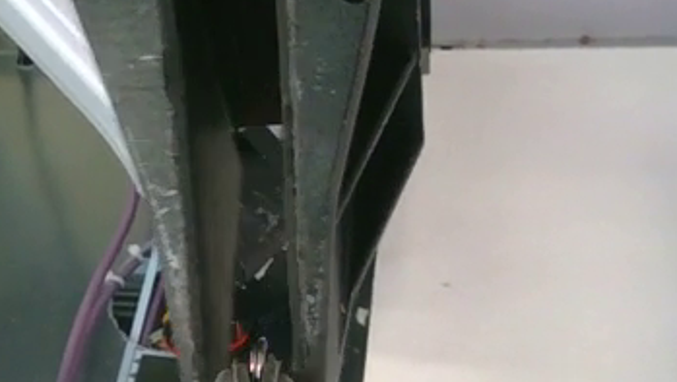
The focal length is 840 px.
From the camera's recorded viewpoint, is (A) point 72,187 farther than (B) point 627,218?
Yes

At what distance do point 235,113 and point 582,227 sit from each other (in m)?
0.45

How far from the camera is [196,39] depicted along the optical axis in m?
0.17

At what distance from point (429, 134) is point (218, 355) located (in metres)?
0.52

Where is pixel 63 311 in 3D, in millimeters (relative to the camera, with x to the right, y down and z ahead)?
(-200, 87, 587)

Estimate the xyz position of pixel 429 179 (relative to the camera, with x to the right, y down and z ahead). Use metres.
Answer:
(0.066, -0.007, 0.640)

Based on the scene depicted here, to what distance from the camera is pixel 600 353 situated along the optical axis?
0.54m

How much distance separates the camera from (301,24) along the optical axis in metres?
0.14

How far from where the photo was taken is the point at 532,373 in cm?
53.2

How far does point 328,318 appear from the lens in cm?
15.2

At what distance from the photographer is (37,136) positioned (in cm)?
70.3

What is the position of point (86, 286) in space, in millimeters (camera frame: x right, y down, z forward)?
(-186, 70, 600)

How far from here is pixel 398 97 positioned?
0.18 m

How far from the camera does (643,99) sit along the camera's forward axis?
66.9 cm

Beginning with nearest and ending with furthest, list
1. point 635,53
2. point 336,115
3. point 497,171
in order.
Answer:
1. point 336,115
2. point 497,171
3. point 635,53

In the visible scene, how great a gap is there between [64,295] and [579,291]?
36.1cm

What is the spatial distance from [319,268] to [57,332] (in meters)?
0.48

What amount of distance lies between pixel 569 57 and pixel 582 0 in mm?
72

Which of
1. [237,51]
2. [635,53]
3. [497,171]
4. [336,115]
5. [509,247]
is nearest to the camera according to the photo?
[336,115]

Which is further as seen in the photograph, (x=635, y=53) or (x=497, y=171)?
(x=635, y=53)

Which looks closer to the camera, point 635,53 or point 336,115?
point 336,115

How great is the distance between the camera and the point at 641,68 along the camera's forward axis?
2.263 ft
